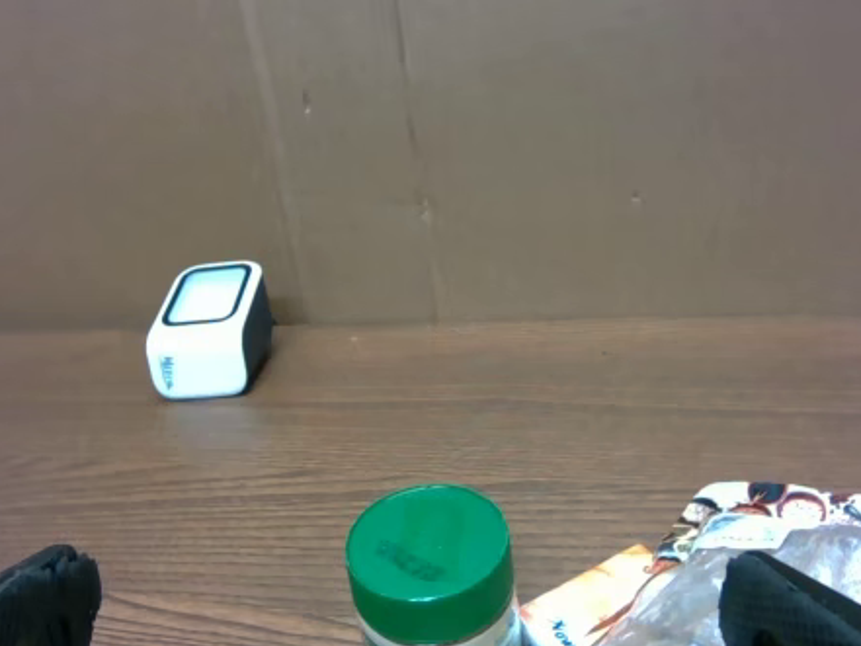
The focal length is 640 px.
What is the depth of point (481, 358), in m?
0.576
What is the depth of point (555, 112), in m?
0.551
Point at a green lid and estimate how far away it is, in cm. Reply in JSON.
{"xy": [430, 563], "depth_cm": 24.1}
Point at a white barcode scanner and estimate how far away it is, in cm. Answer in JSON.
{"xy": [207, 340], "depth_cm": 54.9}
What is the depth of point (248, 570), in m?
0.366
